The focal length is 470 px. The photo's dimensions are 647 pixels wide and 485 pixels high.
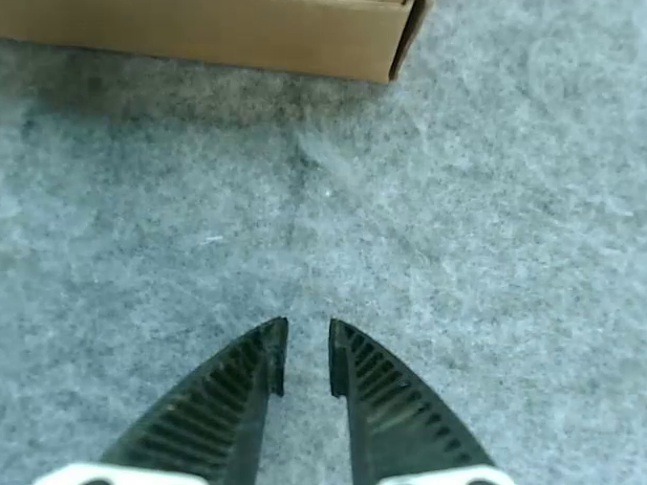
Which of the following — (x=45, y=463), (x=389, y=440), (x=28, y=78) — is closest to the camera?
(x=389, y=440)

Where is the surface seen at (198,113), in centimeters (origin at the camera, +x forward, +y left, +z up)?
(15.1, 4.0, 4.1)

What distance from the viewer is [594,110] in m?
0.155

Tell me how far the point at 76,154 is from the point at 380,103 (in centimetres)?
9.6

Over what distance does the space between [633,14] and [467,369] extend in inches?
5.42

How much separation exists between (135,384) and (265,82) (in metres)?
0.100

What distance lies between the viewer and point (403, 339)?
139 millimetres

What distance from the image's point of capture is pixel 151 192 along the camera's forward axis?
0.478ft

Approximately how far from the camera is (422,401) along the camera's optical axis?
0.096 meters

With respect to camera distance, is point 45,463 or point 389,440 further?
point 45,463

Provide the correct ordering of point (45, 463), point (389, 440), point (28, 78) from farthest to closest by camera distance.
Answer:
point (28, 78) > point (45, 463) > point (389, 440)

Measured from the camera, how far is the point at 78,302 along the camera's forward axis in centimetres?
13.8

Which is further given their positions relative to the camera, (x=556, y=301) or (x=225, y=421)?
(x=556, y=301)

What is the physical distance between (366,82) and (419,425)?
109 mm

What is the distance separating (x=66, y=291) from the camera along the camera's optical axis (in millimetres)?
139

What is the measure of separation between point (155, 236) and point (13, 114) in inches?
2.36

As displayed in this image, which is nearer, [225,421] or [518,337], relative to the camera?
[225,421]

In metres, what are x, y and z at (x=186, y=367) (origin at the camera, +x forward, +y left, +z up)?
(0.136, 0.039, -0.036)

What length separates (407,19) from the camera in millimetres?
126

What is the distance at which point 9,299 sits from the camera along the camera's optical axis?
138 mm

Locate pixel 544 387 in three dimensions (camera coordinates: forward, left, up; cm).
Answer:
(13.8, -6.5, -4.2)

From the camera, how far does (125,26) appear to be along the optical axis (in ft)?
0.450

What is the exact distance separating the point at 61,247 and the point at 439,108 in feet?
0.408
